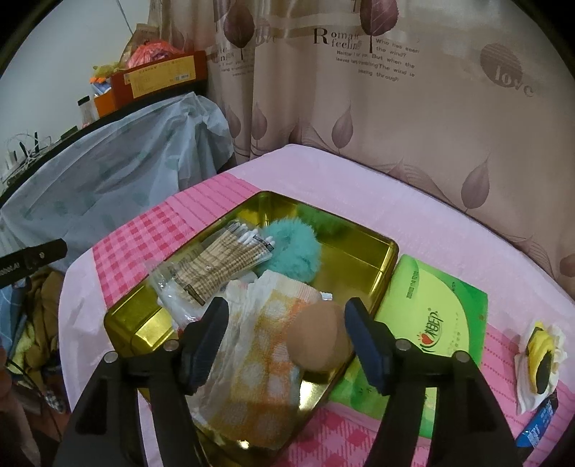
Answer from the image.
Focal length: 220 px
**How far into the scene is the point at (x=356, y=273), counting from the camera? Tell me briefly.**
I'd estimate 22.8 cm.

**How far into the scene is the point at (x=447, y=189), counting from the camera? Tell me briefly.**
I'd estimate 29.9 cm.

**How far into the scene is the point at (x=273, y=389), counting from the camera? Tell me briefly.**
I'd estimate 10.9 cm.

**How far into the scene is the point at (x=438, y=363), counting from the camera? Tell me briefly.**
I'd estimate 6.0 cm.

